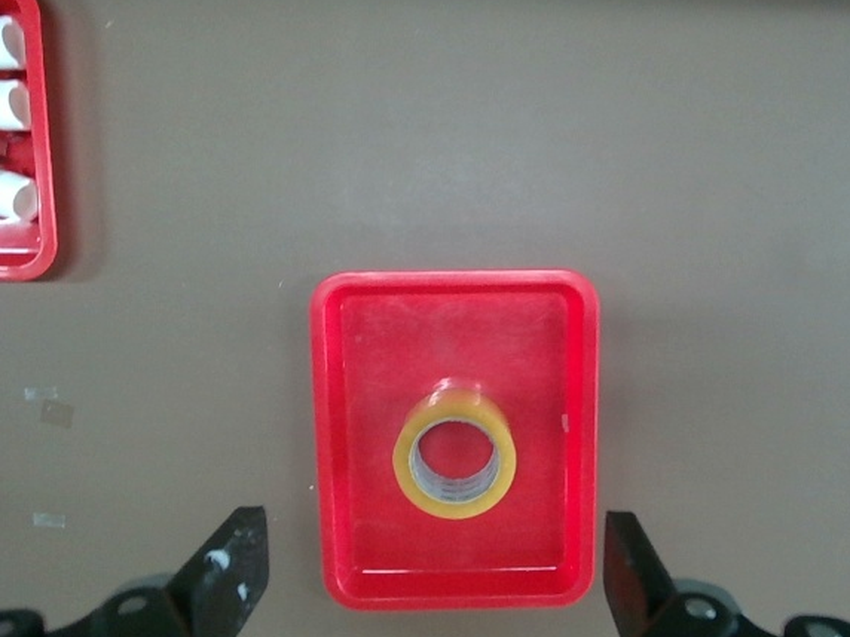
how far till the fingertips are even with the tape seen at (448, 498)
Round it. About 14 in.
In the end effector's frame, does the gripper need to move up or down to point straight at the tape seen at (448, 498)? Down.
